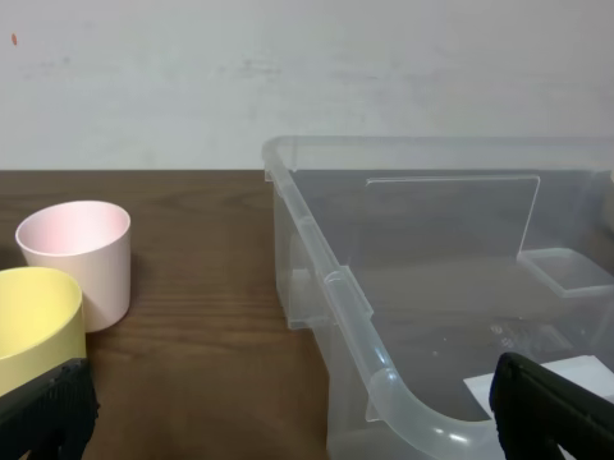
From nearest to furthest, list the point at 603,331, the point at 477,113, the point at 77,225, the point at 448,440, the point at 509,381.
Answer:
the point at 509,381, the point at 448,440, the point at 77,225, the point at 603,331, the point at 477,113

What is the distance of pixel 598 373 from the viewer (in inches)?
12.81

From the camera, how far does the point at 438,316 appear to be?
37.2 cm

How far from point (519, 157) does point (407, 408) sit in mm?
349

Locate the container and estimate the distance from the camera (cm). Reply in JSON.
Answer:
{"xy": [386, 382], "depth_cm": 14.6}

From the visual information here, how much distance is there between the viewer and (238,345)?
0.322 metres

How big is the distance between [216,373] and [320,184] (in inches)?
6.96

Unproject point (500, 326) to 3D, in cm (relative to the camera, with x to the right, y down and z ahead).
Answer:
(16.7, 8.4, 36.7)

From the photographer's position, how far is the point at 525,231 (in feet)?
1.478

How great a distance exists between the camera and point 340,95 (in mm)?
570

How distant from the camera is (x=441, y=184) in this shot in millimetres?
399

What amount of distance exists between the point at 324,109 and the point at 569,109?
37.5cm

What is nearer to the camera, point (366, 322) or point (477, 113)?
point (366, 322)

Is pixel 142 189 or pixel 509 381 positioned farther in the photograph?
pixel 142 189

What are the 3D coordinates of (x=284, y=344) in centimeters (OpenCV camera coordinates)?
(-1.8, 9.1, 32.8)

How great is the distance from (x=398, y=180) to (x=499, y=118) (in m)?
0.338

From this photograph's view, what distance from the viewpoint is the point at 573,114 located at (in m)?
0.644

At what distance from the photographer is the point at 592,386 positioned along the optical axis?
0.312 m
